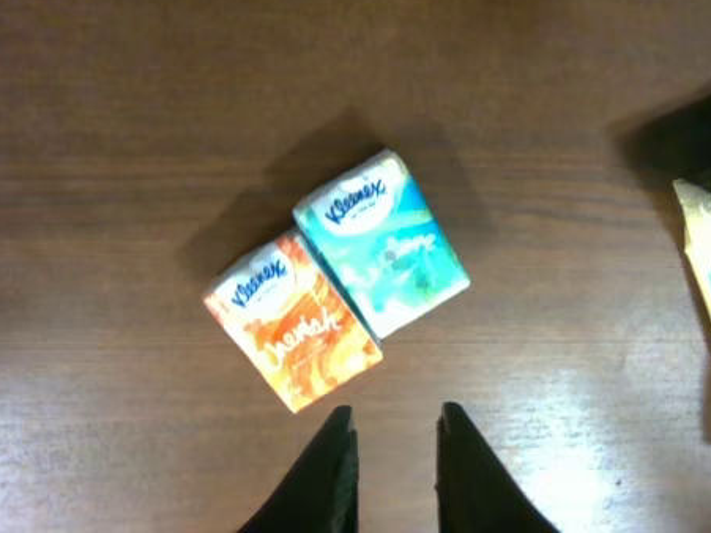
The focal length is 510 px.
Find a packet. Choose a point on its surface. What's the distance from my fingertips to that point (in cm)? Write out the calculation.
Where the fingertips would meet: pixel (396, 431), depth ≈ 9.5 cm
Packet: pixel (276, 305), depth ≈ 23.2 cm
Ahead = object depth - fingertip depth = 23.2 - 9.5 = 13.7 cm
Right of the fingertips ≈ -5.6 cm
Down from the fingertips ≈ -0.9 cm
Straight-line distance = √(ahead² + right² + down²) = √(13.7² + (-5.6)² + (-0.9)²) = 14.8 cm
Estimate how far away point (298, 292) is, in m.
0.232
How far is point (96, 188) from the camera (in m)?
0.233
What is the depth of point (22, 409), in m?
0.250
